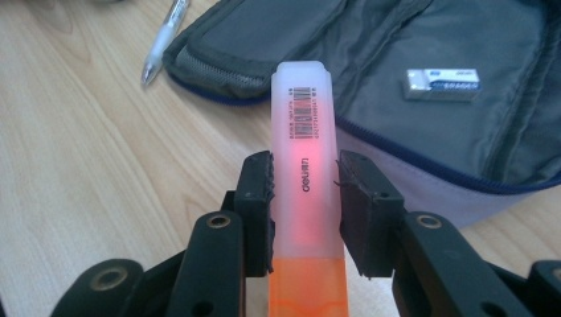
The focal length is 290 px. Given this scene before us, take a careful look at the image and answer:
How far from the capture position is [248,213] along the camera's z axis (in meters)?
0.073

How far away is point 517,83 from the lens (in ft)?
0.601

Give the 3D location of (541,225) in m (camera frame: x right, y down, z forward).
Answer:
(0.143, 0.037, 0.156)

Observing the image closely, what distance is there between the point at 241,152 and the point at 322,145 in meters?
0.088

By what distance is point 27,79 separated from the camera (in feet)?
0.676

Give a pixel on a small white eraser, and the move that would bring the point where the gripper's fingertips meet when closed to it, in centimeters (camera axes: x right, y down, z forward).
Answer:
(442, 82), offset (9.3, -5.4, 6.6)

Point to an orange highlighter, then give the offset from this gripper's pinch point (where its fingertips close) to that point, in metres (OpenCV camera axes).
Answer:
(304, 164), offset (0.000, -0.004, -0.016)

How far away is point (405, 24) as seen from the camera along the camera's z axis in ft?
0.715

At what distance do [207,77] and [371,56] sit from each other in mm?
114

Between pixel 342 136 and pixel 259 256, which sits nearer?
pixel 259 256

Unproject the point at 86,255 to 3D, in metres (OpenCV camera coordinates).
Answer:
(-0.102, 0.052, 0.151)

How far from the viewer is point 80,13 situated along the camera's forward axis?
0.781ft

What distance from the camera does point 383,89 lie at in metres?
0.190

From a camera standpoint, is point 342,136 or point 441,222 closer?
point 441,222

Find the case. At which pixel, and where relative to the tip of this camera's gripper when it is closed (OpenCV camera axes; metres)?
[425,68], offset (0.092, -0.069, 0.086)

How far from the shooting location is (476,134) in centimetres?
17.1

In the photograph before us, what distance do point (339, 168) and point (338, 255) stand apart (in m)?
0.028

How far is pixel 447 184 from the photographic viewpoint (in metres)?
0.127

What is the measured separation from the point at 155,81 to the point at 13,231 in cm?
12.1

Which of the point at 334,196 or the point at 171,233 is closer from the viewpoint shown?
the point at 334,196
